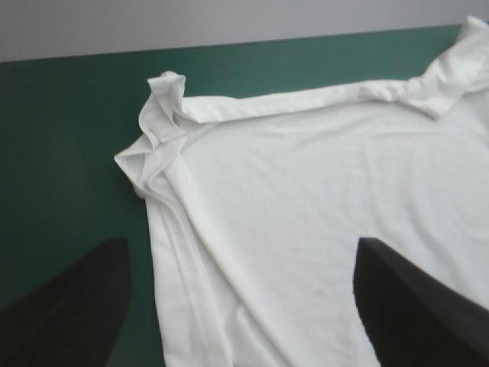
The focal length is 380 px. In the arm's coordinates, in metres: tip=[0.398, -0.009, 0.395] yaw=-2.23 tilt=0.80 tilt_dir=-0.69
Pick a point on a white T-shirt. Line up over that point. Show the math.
White T-shirt: pixel (263, 187)
Spot straight below the gripper: (239, 319)
Offset right in the image ≈ 0.034 m
Offset up in the image ≈ 0.150 m
Image right, in the arm's axes = (cos(yaw), sin(yaw)) = (cos(-2.23), sin(-2.23)) = (-0.612, -0.790)
Image up, in the arm's axes = (-sin(yaw), cos(yaw)) = (0.790, -0.612)
Move = offset right · image right + offset up · image up = 0.034 · (-0.612, -0.790) + 0.150 · (0.790, -0.612) = (0.098, -0.119) m
Target = tip + move = (0.398, -0.009) + (0.098, -0.119) = (0.496, -0.128) m
Length of the move = √(0.098² + (-0.119)²) = 0.154 m
Already lined up (within 0.02 m)? 0.154 ≥ 0.02, so no
